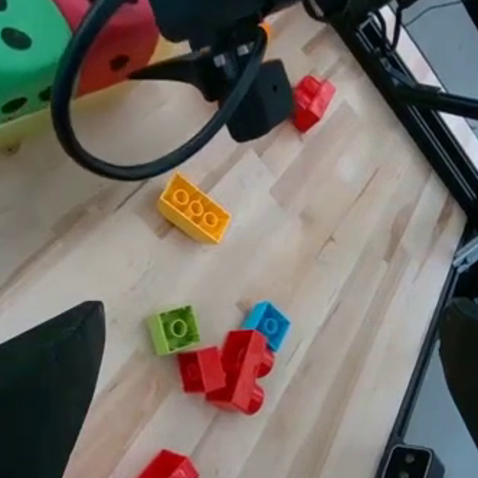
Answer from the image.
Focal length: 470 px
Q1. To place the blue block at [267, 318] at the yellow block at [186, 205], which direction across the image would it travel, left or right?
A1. left

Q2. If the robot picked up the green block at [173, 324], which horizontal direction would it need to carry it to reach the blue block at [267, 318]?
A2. right

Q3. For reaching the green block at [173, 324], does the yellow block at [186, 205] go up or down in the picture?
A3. down

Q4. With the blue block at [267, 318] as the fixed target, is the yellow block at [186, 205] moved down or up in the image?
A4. down

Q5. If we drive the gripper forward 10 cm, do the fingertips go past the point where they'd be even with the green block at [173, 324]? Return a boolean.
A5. false

